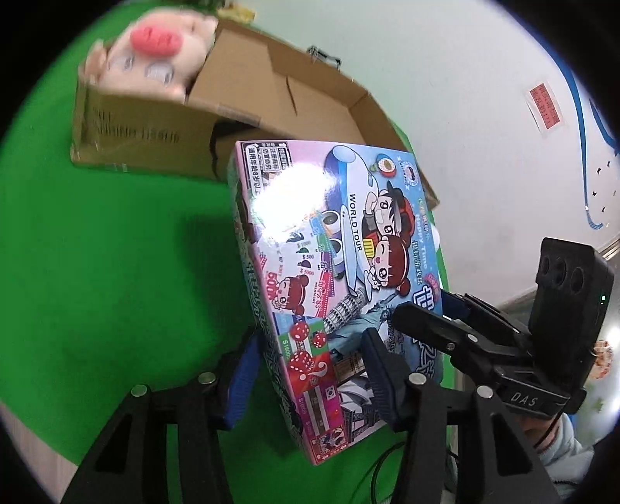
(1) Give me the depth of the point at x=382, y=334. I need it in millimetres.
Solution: 131 mm
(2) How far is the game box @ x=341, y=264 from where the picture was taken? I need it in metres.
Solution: 0.121 m
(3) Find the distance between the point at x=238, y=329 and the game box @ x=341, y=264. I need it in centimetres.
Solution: 7.9 cm
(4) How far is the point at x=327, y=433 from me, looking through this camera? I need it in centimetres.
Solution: 10.8 cm
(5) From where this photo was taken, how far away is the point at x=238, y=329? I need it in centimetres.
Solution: 14.7 cm
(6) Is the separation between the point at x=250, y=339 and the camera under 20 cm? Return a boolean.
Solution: true
